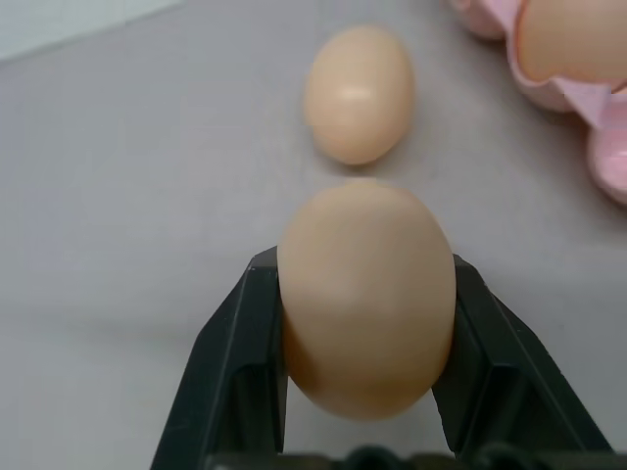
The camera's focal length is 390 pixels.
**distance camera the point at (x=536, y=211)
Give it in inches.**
4.9

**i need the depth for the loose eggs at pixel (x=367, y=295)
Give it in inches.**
2.5

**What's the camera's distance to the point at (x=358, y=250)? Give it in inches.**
2.6

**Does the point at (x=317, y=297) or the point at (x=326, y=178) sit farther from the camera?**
point at (x=326, y=178)

